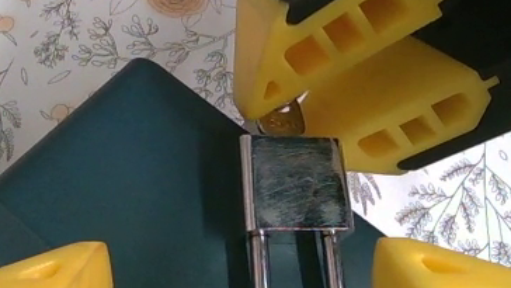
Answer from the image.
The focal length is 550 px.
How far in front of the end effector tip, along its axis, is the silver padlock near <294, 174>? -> 4.7 centimeters.
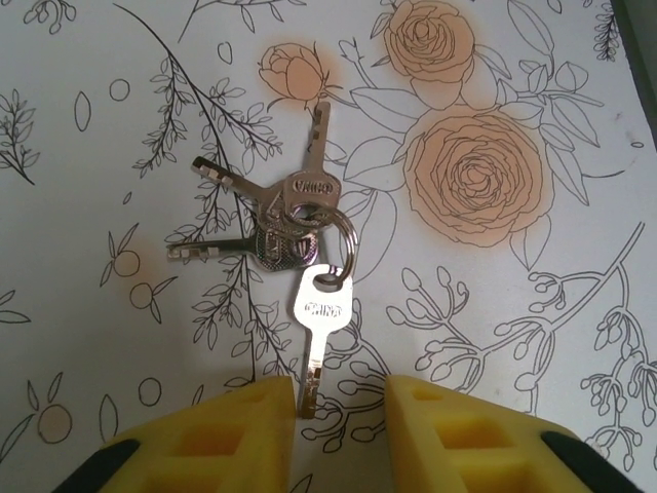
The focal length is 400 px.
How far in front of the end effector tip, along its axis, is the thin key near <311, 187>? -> 2.9 centimeters.
